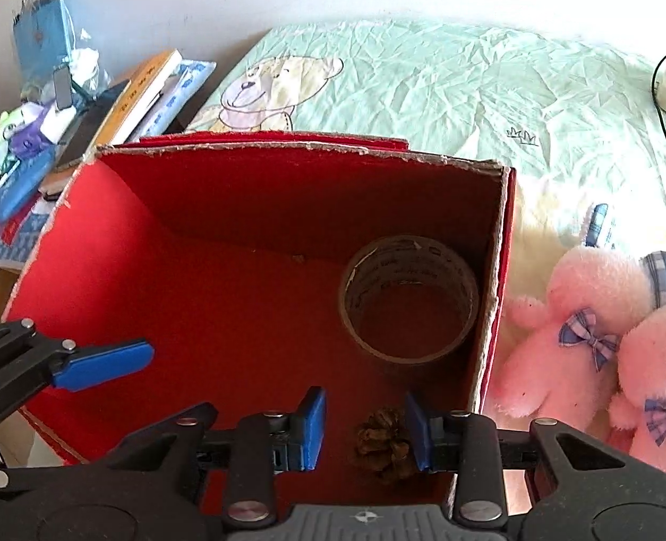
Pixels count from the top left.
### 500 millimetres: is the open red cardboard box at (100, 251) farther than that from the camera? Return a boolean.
False

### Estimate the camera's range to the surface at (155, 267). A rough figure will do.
Depth: 36 centimetres.

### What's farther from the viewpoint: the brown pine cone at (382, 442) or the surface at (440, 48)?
the surface at (440, 48)

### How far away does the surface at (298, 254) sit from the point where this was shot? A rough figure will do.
Around 32 centimetres.

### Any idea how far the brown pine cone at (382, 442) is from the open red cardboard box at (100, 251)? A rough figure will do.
About 26 centimetres apart.

